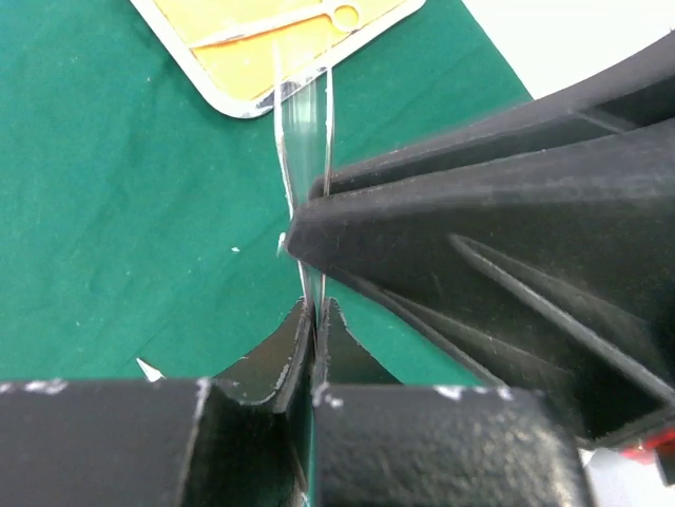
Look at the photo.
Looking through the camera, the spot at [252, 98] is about 36 centimeters away.
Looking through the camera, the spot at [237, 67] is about 36 centimeters away.
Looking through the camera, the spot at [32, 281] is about 31 centimeters away.
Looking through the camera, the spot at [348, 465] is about 3 centimeters away.
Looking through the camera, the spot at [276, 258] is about 37 centimeters away.
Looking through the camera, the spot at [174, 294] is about 34 centimeters away.
